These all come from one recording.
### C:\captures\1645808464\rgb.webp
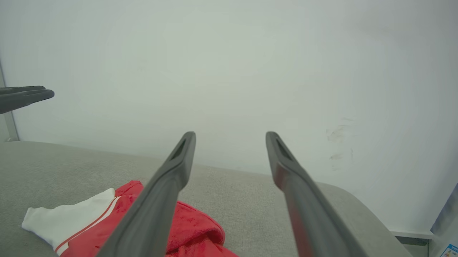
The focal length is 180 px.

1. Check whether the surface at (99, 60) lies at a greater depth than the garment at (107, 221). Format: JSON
{"estimate": true}
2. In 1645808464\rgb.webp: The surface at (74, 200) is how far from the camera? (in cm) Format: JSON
{"estimate_cm": 30.9}
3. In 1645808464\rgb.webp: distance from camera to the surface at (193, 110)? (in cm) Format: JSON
{"estimate_cm": 64.8}
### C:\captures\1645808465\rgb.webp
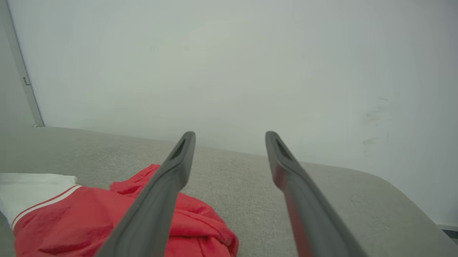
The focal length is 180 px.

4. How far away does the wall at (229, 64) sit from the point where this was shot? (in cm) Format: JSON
{"estimate_cm": 57.0}
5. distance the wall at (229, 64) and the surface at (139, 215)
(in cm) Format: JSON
{"estimate_cm": 56.2}
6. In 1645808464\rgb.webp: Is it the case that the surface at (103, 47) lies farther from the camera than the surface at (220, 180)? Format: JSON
{"estimate": true}
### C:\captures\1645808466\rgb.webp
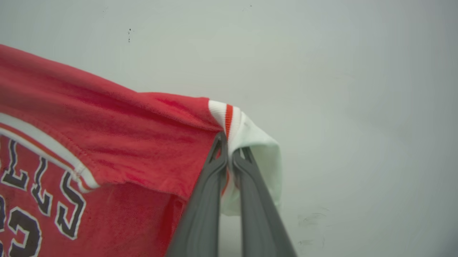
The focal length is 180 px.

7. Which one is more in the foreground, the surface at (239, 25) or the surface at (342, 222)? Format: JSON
{"estimate": "surface at (239, 25)"}
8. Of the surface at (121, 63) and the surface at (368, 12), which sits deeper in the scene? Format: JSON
{"estimate": "surface at (121, 63)"}
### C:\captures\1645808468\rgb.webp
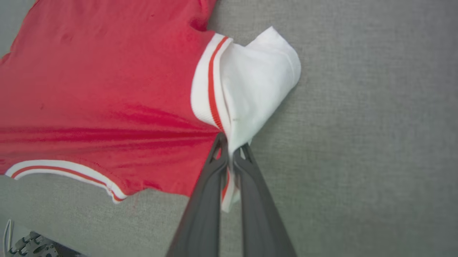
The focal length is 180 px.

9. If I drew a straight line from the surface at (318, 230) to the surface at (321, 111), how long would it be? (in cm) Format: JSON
{"estimate_cm": 9.2}
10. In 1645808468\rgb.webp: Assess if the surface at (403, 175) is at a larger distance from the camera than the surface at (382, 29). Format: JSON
{"estimate": false}
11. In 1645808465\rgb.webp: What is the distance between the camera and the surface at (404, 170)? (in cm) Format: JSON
{"estimate_cm": 59.1}
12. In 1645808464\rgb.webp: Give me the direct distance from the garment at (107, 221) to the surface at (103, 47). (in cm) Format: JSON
{"estimate_cm": 63.0}
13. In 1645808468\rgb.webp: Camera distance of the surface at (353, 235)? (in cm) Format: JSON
{"estimate_cm": 12.4}
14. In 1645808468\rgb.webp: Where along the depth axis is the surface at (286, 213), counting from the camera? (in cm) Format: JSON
{"estimate_cm": 13.4}
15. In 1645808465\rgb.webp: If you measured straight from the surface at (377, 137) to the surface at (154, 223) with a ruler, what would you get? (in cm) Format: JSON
{"estimate_cm": 73.4}
